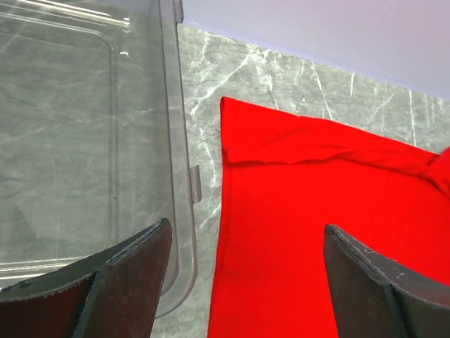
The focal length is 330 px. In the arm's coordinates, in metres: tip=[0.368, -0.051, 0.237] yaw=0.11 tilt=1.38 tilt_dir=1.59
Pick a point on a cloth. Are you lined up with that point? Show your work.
Cloth: pixel (302, 173)
Where the gripper would land if it went straight down: (186, 283)
Offset right in the image ≈ 0.162 m
Offset up in the image ≈ 0.183 m
Image right, in the arm's axes = (cos(yaw), sin(yaw)) = (cos(0.11), sin(0.11)) = (0.994, 0.110)
Image up, in the arm's axes = (-sin(yaw), cos(yaw)) = (-0.110, 0.994)
Move = offset right × image right + offset up × image up = 0.162 × (0.994, 0.110) + 0.183 × (-0.110, 0.994) = (0.141, 0.200) m
New position = tip + move = (0.368, -0.051) + (0.141, 0.200) = (0.509, 0.149) m
Distance to move = √(0.141² + 0.200²) = 0.245 m
Lined up (within 0.02 m)? 0.245 ≥ 0.02, so no
